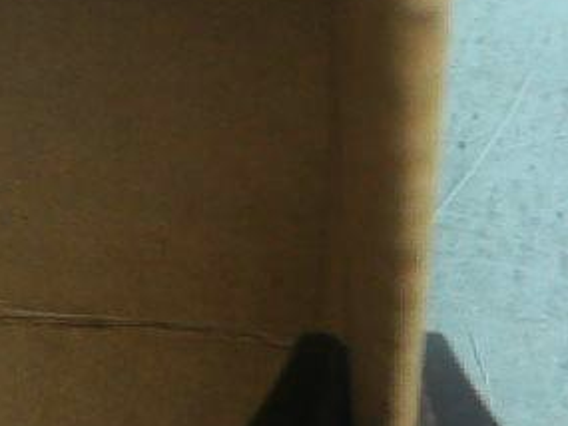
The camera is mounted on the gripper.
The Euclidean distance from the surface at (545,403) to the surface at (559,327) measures 1.9cm.
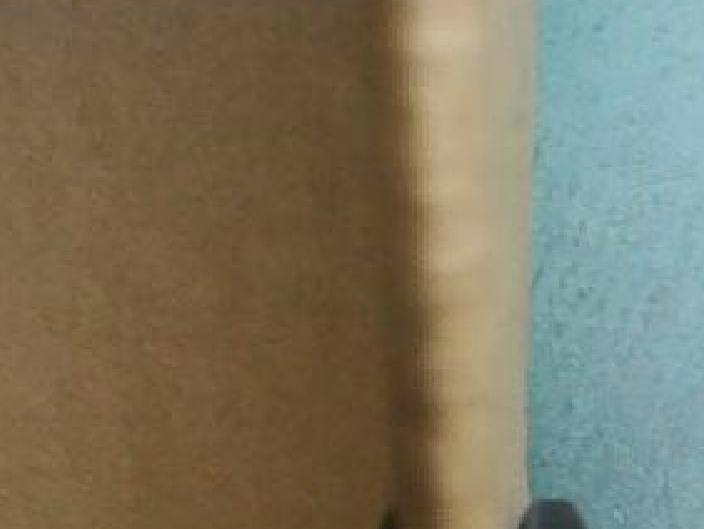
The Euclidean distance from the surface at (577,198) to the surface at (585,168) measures 1.2cm.
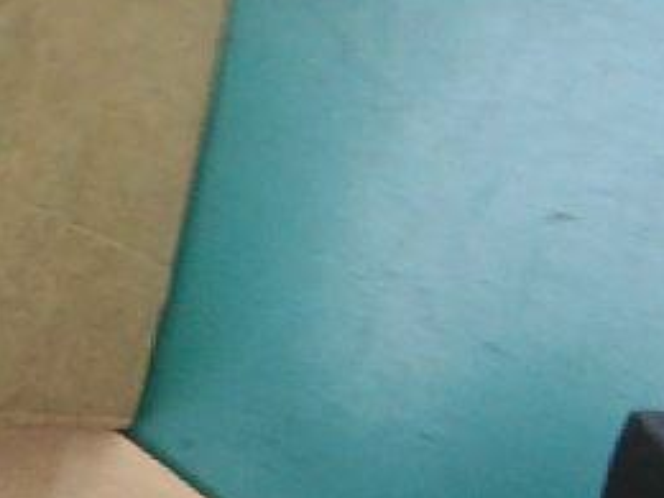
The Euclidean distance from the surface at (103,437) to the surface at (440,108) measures 9.0cm.
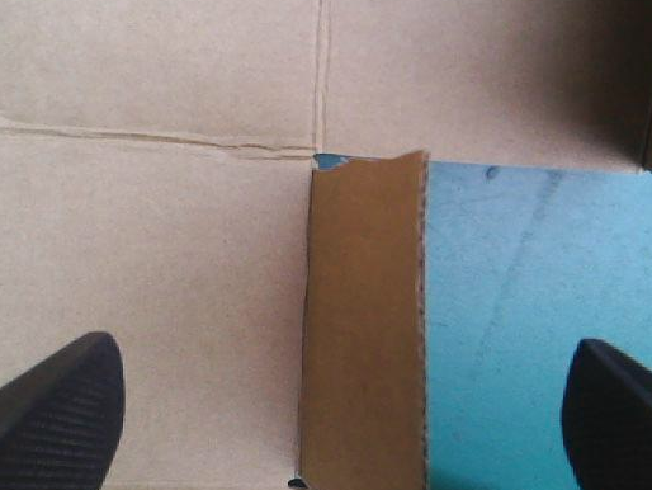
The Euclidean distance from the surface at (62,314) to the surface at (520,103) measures 15.5cm.
